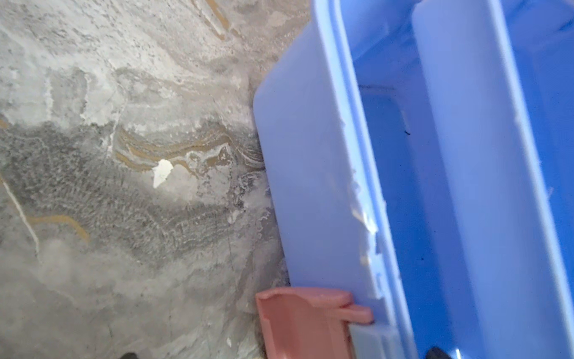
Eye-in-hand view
depth from camera for the pink latch near <305, 346>
1: 0.162 meters
2: 0.114 meters
Answer: 2
i need the depth for point <474, 19>
1: 0.096 meters
2: 0.195 meters
Answer: 1
closer one? point <359, 107> / point <159, 58>
1: point <159, 58>
2: point <359, 107>
Answer: 2
what depth is point <32, 312> at
1: 0.059 meters
2: 0.037 meters
3: 0.023 meters
4: 0.094 meters
Answer: 4
What depth would a depth sensor at the camera report for point <257, 152>?
1: 0.072 meters
2: 0.015 meters
3: 0.033 meters
4: 0.158 meters
Answer: 4
I'd like the distance from the camera to point <79, 90>.
1: 0.180 meters
2: 0.277 meters
3: 0.077 meters
4: 0.118 meters
Answer: 4
